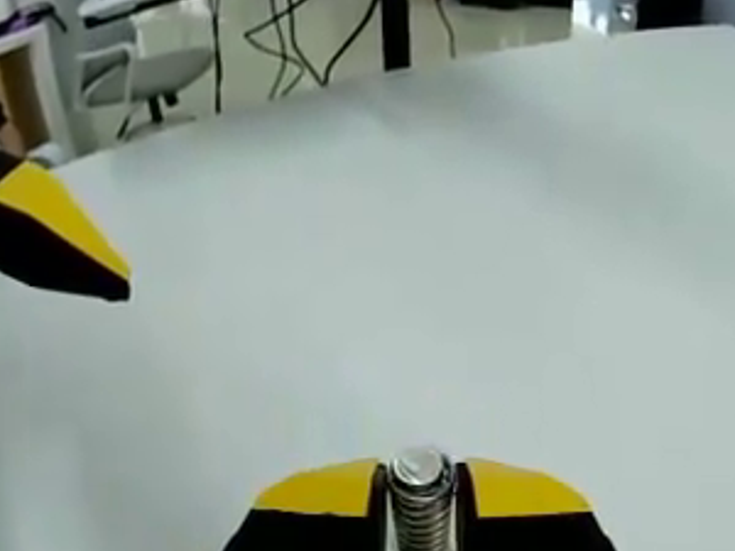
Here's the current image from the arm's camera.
How much distance separates the camera from the surface at <393, 52> in m?
=> 0.591
How much distance separates the camera from the surface at <491, 194> in m?
=> 0.309
How much distance separates the camera from the surface at <709, 199> in m?
=> 0.288
